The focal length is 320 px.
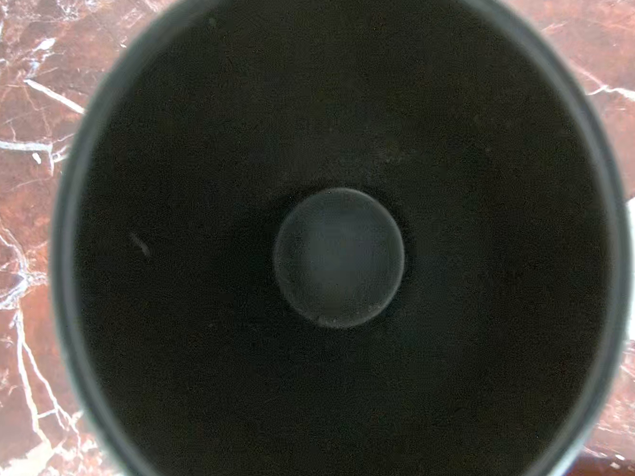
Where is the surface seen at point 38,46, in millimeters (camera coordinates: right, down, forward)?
(-224, -144, 282)

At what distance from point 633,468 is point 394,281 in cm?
21.7

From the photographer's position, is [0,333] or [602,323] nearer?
[602,323]

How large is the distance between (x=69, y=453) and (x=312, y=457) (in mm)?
247

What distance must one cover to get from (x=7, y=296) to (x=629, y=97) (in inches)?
18.98

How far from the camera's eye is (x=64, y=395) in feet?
0.762

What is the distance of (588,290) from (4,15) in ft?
1.391

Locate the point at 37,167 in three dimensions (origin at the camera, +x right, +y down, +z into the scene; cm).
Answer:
(-21.2, -5.0, 26.3)

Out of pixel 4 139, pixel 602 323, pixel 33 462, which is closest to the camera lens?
pixel 602 323

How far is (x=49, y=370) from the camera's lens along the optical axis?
23.6 centimetres

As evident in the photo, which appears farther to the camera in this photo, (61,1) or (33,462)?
(61,1)

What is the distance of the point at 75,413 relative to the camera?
229mm

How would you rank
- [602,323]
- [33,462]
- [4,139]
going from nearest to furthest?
[602,323]
[33,462]
[4,139]

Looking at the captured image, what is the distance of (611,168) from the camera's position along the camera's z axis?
0.046m

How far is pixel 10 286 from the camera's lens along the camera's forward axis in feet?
0.817

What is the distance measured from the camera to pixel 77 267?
0.052 metres

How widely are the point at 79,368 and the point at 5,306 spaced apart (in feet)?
0.902

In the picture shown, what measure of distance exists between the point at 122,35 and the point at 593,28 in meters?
0.375

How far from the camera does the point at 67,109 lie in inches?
10.62

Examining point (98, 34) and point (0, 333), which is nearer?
point (0, 333)

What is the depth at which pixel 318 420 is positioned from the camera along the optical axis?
8.1cm

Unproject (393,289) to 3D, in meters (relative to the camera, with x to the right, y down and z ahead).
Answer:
(0.034, 0.022, 0.141)

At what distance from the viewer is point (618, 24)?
0.793 ft
